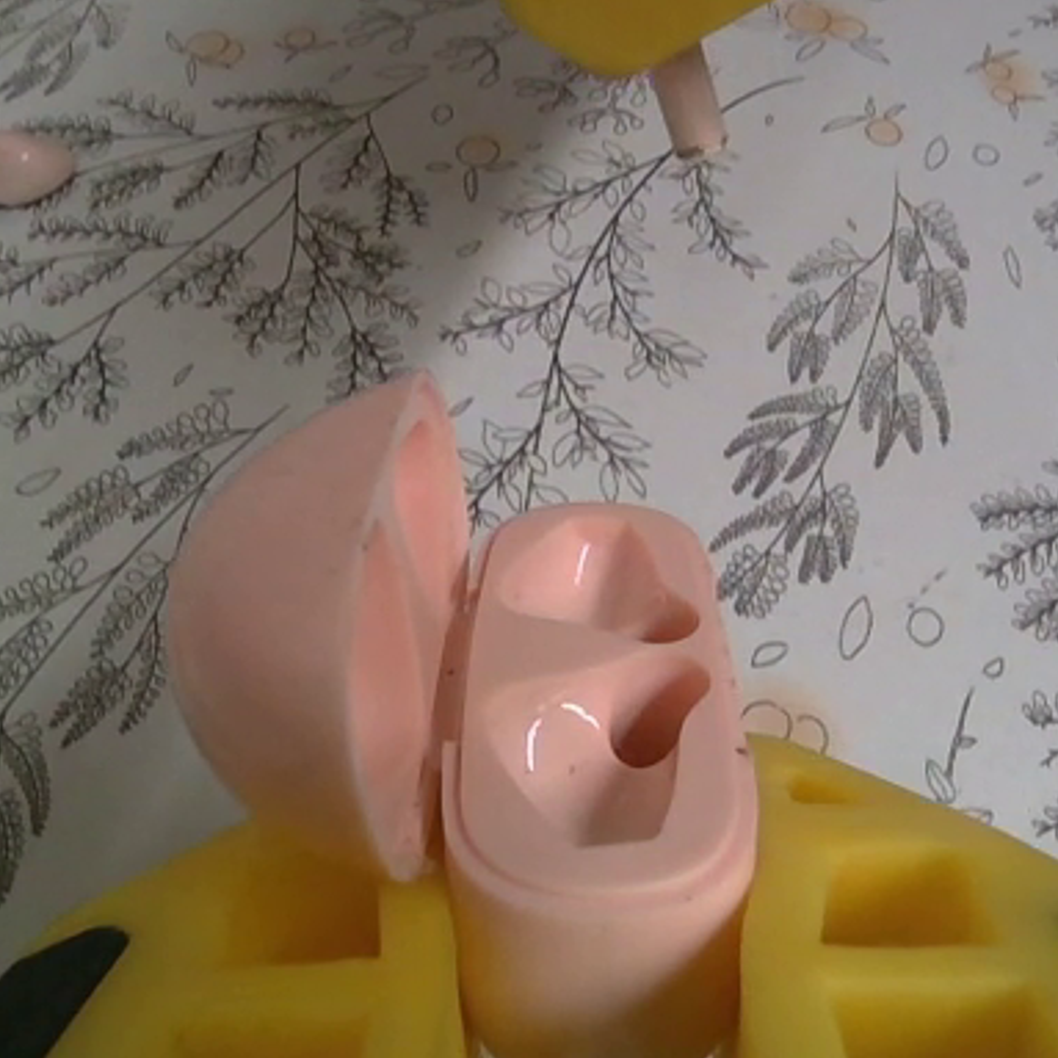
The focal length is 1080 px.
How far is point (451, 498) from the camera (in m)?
0.095
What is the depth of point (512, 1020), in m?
0.065
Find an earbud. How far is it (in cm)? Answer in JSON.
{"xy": [23, 169], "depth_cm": 20.3}
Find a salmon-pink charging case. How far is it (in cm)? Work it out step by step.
Pixel: (520, 722)
Endpoints: (258, 458), (736, 937)
Apparent span = √((736 - 258)² + (937 - 458)²) = 677 px
True span ≈ 4.5 cm
Distance from the camera = focal length × true span / apparent span = 1080 × 4.5 / 677 = 7.2 cm
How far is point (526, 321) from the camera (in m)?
0.200
